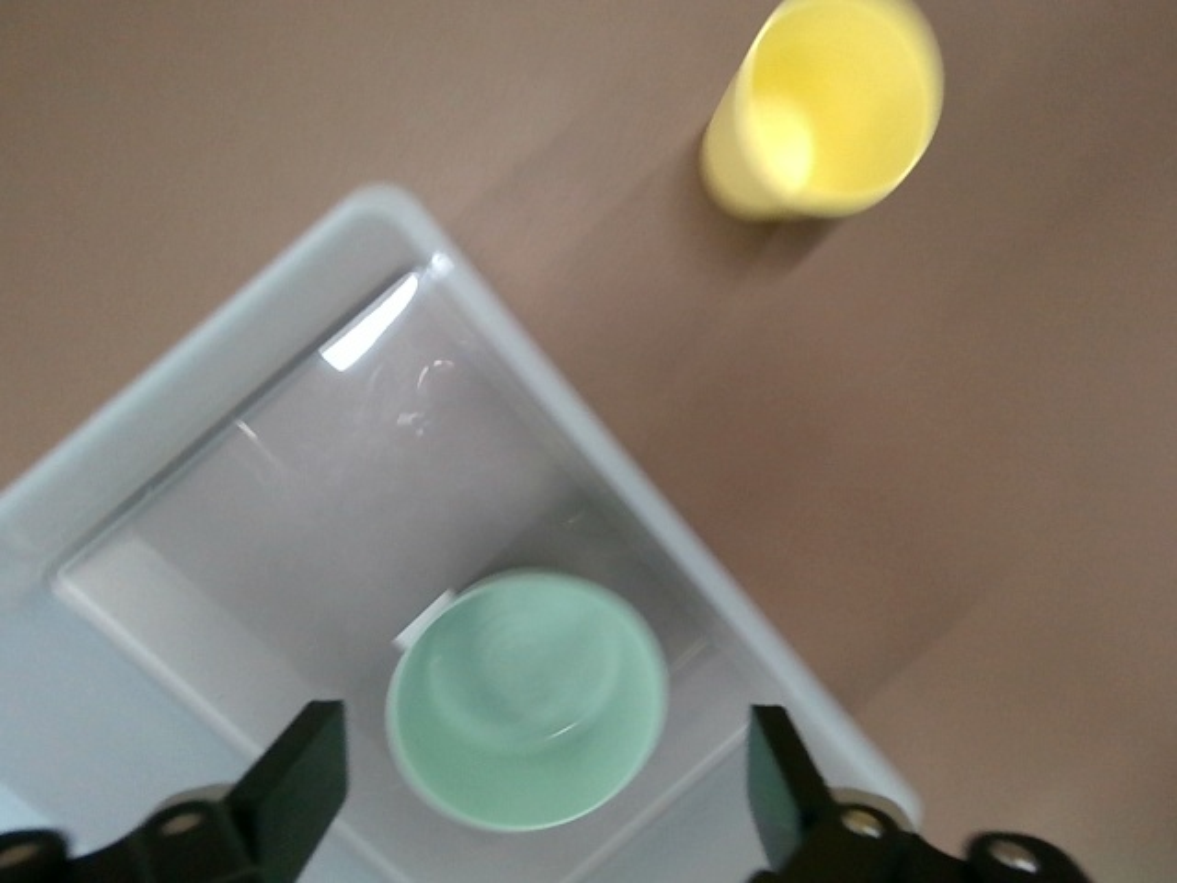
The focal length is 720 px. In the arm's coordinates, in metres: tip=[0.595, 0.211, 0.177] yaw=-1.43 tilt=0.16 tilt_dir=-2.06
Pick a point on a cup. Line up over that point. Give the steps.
Cup: at (525, 712)
Where the gripper would land: (522, 513)
Offset right in the picture ~ -0.003 m
Offset up in the picture ~ -0.102 m
Picture right, in the arm's axes = (cos(yaw), sin(yaw)) = (cos(-1.43), sin(-1.43)) = (0.140, -0.990)
Picture up, in the arm's axes = (-sin(yaw), cos(yaw)) = (0.990, 0.140)
Move = offset right * picture right + offset up * picture up = -0.003 * (0.140, -0.990) + (-0.102) * (0.990, 0.140) = (-0.101, -0.011) m
New position = tip + move = (0.595, 0.211) + (-0.101, -0.011) = (0.494, 0.200) m
Distance to move = sqrt((-0.101)**2 + (-0.011)**2) = 0.102 m
Lined up before the move (within 0.02 m)? 0.102 >= 0.02, so no
